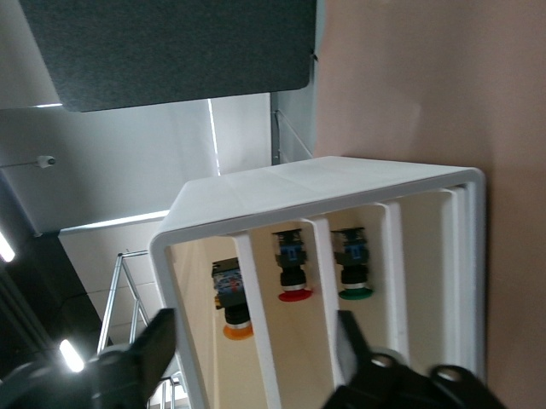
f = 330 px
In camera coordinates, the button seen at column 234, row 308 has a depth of 33 centimeters.
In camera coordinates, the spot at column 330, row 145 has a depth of 65 centimeters.
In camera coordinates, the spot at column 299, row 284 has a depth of 36 centimeters.
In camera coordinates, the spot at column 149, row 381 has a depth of 12 centimeters.
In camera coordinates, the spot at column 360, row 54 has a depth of 48 centimeters.
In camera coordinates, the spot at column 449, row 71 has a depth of 32 centimeters.
